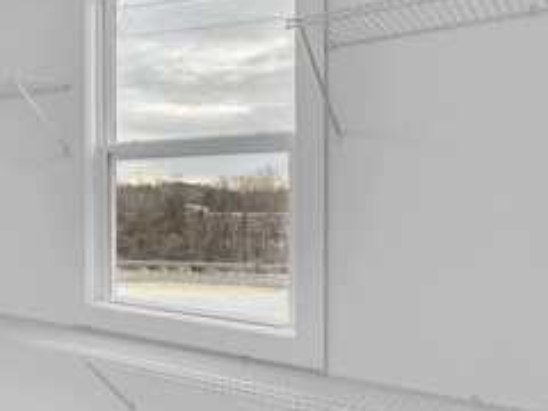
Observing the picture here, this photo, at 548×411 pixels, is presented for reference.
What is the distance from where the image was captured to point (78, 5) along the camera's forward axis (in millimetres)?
2295

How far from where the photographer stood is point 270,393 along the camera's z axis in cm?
165

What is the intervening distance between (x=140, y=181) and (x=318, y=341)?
910 millimetres

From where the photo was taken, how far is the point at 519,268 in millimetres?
1663

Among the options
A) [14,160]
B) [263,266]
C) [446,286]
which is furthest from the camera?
[14,160]

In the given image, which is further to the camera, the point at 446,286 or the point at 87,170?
the point at 87,170

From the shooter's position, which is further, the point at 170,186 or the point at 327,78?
the point at 170,186

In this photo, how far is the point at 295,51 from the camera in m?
1.91

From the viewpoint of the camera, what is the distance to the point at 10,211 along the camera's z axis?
2.45m

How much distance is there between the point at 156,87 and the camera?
2.27 meters

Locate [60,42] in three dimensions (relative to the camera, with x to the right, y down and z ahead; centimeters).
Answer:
(-85, -65, 234)

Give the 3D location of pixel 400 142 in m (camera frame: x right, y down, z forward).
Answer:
(0.31, -0.17, 1.79)

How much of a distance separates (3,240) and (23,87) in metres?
0.69

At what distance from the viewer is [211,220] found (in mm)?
2174

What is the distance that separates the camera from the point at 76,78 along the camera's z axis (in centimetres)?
230

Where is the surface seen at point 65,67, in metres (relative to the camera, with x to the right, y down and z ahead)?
(-0.83, -0.55, 2.33)

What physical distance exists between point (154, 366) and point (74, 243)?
723 millimetres

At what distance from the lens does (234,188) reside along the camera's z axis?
213 centimetres

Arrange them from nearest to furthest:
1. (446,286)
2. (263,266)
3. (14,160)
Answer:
(446,286) < (263,266) < (14,160)

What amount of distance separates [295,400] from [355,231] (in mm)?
505

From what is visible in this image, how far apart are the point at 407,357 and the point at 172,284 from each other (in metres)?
0.87

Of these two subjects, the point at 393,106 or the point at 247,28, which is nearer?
the point at 393,106

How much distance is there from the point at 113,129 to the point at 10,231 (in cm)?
65
